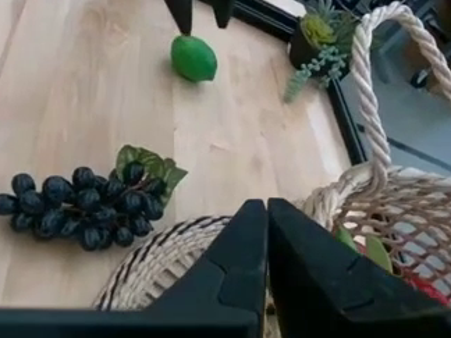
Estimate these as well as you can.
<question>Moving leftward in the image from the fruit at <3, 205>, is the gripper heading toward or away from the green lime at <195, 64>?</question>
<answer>away from</answer>
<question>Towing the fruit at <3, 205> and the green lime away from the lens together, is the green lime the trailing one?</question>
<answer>no</answer>
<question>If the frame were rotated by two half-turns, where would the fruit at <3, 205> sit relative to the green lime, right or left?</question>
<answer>left</answer>
